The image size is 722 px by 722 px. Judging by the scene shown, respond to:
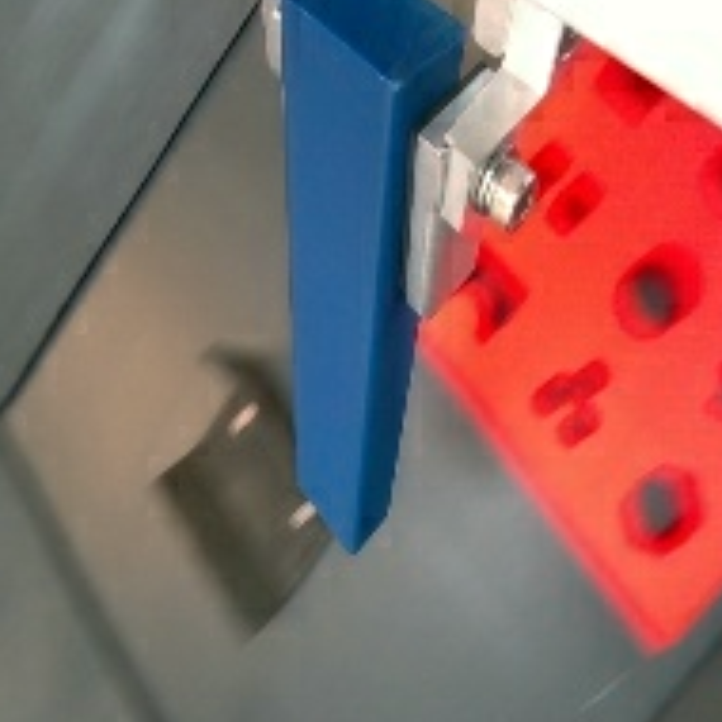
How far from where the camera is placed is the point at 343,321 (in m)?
0.153

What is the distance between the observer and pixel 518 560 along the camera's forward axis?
0.413 metres

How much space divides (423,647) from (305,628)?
0.091 m

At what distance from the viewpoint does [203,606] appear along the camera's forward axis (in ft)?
1.584

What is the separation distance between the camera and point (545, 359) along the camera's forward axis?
14.45 inches

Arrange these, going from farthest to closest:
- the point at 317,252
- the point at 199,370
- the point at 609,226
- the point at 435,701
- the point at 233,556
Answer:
the point at 199,370 → the point at 233,556 → the point at 435,701 → the point at 609,226 → the point at 317,252

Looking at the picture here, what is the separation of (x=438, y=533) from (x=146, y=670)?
0.264 metres

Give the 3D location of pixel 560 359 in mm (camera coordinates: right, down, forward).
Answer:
(122, -1, 364)

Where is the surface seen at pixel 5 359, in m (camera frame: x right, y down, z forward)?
(-0.329, -0.001, 0.540)

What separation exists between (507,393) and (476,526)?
8.8 centimetres

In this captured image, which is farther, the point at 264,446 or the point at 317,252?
the point at 264,446

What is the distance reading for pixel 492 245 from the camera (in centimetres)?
38.0

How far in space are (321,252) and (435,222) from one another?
35mm

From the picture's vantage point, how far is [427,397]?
43.8 centimetres

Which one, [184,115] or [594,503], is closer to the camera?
[594,503]

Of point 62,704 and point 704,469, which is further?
point 62,704

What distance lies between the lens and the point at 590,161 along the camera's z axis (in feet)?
1.200

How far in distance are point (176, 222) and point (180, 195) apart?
0.059 ft

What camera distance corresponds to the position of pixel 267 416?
465 mm

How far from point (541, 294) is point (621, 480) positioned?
0.095 m

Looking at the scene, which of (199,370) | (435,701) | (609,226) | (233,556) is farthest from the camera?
(199,370)

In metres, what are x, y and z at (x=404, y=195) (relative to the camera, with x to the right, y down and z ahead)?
(0.009, -0.027, 0.127)

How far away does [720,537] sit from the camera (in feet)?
1.095
